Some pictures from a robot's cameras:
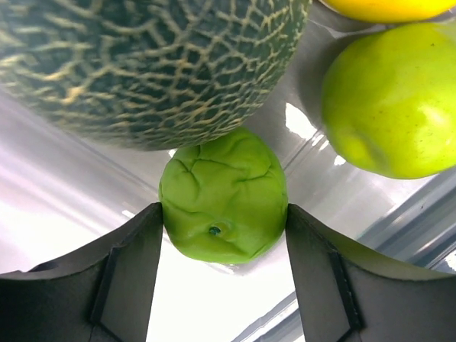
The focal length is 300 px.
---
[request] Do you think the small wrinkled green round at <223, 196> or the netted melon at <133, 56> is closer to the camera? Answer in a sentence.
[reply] The netted melon is closest.
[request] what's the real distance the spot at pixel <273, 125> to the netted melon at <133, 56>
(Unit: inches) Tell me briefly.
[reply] Roughly 5.5 in in a straight line.
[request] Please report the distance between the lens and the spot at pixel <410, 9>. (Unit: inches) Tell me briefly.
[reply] 5.0 in from the camera.
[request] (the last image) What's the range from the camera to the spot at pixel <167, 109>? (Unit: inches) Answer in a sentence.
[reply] The spot at pixel <167, 109> sits about 3.0 in away.
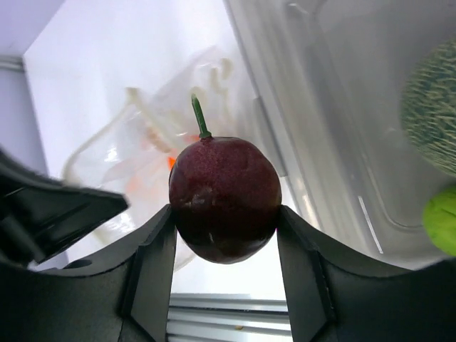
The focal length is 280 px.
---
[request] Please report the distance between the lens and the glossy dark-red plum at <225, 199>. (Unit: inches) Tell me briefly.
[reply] Close to 4.7 in.
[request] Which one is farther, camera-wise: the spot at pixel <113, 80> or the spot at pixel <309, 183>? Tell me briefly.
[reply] The spot at pixel <113, 80>, I'd say.
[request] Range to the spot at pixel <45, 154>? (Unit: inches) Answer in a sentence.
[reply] The depth is 31.2 in.
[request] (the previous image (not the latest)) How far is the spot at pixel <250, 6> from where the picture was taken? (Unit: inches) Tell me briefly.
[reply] Approximately 2.6 in.
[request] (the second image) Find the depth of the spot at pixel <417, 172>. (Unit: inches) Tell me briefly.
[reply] Roughly 11.8 in.
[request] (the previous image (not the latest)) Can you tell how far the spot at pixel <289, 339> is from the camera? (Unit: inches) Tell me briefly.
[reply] 10.6 in from the camera.
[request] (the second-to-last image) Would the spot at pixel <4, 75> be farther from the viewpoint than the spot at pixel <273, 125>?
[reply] no
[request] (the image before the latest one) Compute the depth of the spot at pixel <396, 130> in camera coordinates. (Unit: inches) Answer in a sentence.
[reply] That's 4.9 in.
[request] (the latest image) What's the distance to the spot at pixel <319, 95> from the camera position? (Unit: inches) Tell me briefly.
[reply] Close to 13.7 in.
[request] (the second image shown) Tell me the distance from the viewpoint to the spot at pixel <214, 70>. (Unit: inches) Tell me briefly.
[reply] 17.2 in.
